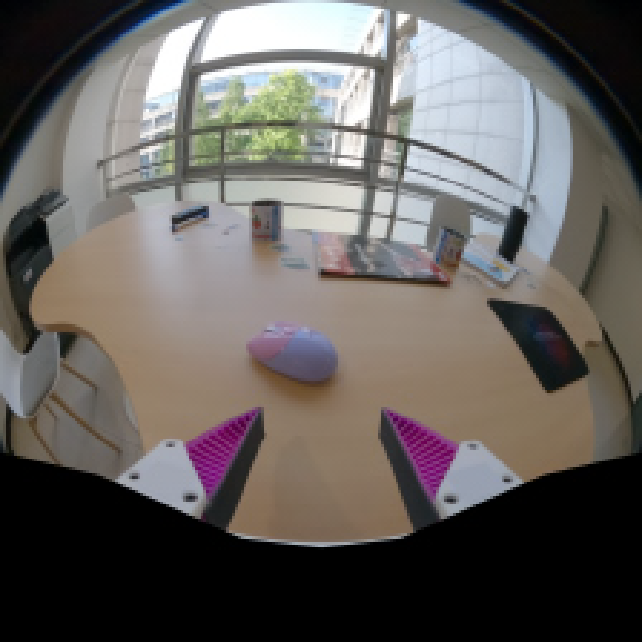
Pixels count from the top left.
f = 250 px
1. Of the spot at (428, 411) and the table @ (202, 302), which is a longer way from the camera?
table @ (202, 302)
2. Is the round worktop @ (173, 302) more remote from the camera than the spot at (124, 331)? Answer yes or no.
yes
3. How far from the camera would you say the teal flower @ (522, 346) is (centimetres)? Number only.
not visible
